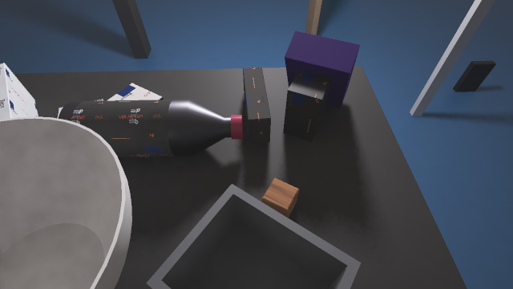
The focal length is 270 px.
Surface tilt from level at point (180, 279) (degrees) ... 90 deg
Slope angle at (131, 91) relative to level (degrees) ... 0 deg
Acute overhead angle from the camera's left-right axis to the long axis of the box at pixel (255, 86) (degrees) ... 85 deg
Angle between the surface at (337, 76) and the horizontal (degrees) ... 65 deg
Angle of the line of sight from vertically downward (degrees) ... 40 deg
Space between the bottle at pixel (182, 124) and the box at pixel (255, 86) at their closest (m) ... 0.006 meters
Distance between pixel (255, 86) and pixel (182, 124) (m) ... 0.120 meters
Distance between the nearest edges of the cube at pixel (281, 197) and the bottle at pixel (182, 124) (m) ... 0.067 meters
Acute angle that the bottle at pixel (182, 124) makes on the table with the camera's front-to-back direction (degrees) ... 89 deg
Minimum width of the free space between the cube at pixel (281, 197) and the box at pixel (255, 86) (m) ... 0.073 meters
